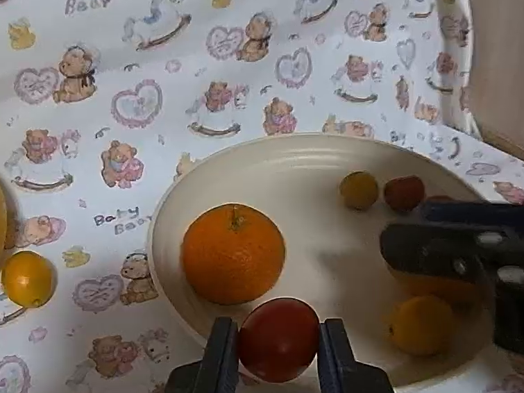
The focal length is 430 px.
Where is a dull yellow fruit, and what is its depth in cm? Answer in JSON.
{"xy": [419, 328], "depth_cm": 17.2}
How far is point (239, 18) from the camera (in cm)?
27.7
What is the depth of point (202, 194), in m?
0.25
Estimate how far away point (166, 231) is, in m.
0.22
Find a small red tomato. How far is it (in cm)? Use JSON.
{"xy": [276, 344], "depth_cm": 11.6}
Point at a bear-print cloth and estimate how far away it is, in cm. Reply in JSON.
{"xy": [327, 49], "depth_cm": 34.0}
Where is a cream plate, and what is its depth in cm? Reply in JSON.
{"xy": [288, 178], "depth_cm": 28.1}
